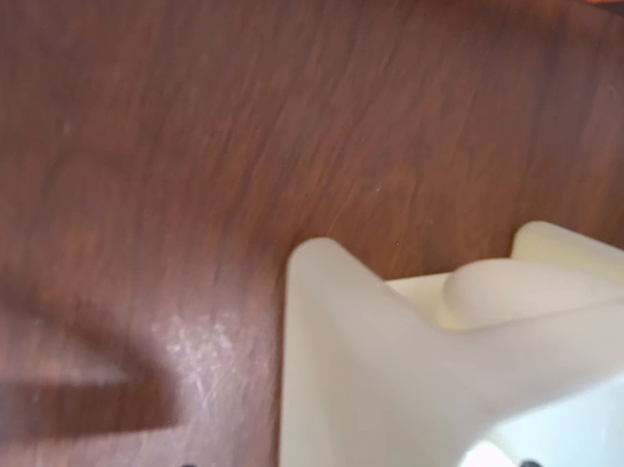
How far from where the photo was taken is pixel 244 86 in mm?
88

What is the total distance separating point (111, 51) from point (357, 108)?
0.158 feet

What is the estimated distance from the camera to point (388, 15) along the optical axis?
93mm

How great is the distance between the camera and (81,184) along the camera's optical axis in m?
0.084

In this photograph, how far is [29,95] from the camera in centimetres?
7.7

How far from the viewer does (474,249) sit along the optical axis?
0.412 feet

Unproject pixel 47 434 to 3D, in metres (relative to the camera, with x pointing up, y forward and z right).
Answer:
(-0.039, 0.099, -0.054)

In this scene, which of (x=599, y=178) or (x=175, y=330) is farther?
(x=599, y=178)

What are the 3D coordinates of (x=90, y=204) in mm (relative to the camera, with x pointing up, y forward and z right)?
(5, 86, -40)

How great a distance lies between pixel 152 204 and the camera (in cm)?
9.0

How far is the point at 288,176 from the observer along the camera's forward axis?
98 mm

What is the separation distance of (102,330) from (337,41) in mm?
74

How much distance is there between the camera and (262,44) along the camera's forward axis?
0.086 metres

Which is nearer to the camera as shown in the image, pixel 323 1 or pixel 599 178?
pixel 323 1

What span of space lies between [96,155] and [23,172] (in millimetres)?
11

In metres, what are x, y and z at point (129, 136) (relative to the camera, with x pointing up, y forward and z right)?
(0.017, 0.084, -0.033)

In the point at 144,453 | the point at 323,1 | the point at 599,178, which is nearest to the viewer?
the point at 323,1

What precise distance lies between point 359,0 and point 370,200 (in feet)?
0.137

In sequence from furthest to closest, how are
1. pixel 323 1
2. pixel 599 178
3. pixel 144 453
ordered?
pixel 599 178
pixel 144 453
pixel 323 1

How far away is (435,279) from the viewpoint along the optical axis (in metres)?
0.122

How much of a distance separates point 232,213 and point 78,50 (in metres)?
0.038

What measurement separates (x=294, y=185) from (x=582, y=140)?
94 mm
